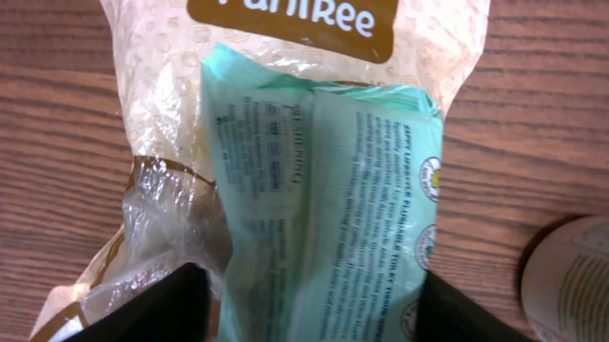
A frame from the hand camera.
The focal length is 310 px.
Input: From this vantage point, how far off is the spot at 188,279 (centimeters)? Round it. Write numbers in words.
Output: eight centimetres
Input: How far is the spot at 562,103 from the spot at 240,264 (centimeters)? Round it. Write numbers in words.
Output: fifteen centimetres
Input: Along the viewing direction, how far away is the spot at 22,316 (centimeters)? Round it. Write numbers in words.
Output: fourteen centimetres
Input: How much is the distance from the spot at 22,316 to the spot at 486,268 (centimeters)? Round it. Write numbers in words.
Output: twenty-two centimetres
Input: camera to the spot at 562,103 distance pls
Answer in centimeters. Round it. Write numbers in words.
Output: thirteen centimetres
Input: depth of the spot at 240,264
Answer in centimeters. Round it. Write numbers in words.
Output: eight centimetres
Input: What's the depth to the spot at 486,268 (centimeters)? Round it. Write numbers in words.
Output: fourteen centimetres
